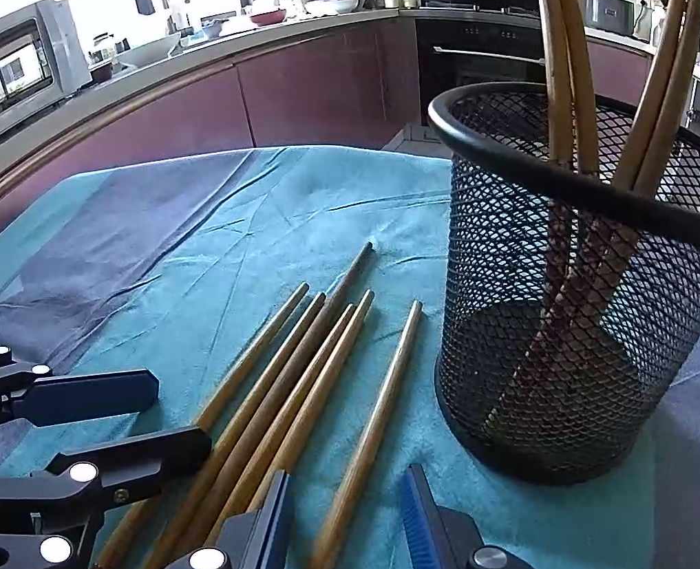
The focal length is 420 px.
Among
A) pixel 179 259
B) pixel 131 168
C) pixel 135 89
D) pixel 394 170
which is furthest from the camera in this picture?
pixel 135 89

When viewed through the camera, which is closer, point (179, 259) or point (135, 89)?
point (179, 259)

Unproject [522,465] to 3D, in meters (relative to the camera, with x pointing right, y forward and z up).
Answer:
(0.049, 0.103, -0.049)

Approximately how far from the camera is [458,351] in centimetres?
10.9

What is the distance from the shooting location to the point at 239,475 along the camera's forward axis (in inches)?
4.41

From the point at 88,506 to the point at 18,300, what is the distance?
8.57 inches

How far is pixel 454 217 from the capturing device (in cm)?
9.7

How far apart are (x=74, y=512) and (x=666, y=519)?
161mm

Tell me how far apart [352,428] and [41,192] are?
2.083 ft

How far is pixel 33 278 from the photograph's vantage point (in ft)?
0.77

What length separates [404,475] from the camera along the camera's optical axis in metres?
0.10

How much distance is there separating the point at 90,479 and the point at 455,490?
97 mm

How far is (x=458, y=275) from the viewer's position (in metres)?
0.10

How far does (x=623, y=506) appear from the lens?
92 mm

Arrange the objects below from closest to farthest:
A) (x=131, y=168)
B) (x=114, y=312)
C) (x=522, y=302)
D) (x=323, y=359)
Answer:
(x=522, y=302), (x=323, y=359), (x=114, y=312), (x=131, y=168)

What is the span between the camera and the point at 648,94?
90 mm

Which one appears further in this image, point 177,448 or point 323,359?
point 323,359

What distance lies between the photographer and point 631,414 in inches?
3.41

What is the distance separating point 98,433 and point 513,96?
17.7cm

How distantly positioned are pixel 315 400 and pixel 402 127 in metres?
2.26

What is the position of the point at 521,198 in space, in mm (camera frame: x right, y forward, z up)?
(31, 73, 17)

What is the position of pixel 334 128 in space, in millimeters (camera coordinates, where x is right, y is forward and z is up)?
(-53, 1443, 565)

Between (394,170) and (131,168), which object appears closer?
(394,170)
